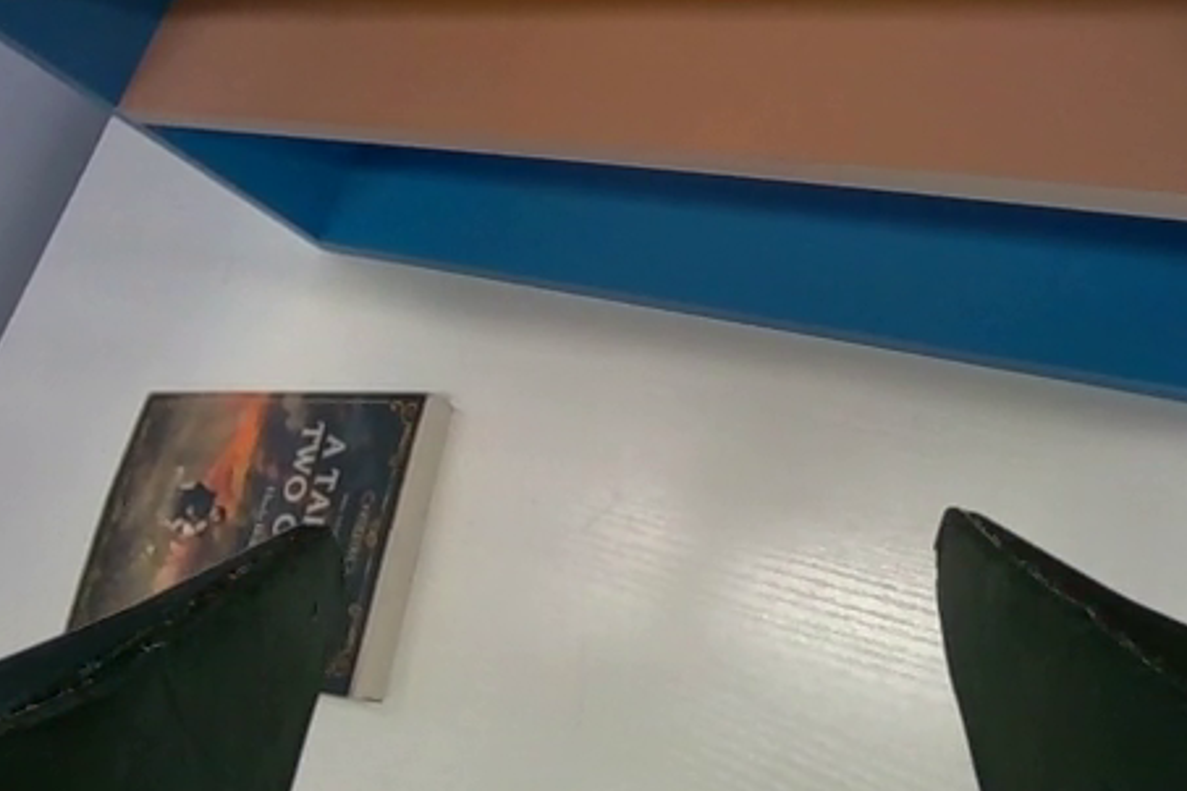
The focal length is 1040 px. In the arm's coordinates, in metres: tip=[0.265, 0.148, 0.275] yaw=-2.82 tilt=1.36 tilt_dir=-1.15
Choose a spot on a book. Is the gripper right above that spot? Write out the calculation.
Book: pixel (226, 472)
Where the gripper would land: (984, 758)
Offset right in the image ≈ -0.357 m
Offset up in the image ≈ 0.162 m
Image right, in the arm's axes = (cos(yaw), sin(yaw)) = (cos(-2.82), sin(-2.82)) = (-0.949, -0.316)
Image up, in the arm's axes = (-sin(yaw), cos(yaw)) = (0.316, -0.949)
Move = offset right × image right + offset up × image up = -0.357 × (-0.949, -0.316) + 0.162 × (0.316, -0.949) = (0.390, -0.041) m
Target = tip + move = (0.265, 0.148) + (0.390, -0.041) = (0.655, 0.107) m
Length of the move = √(0.390² + (-0.041)²) = 0.392 m
Lined up (within 0.02 m)? 0.392 ≥ 0.02, so no
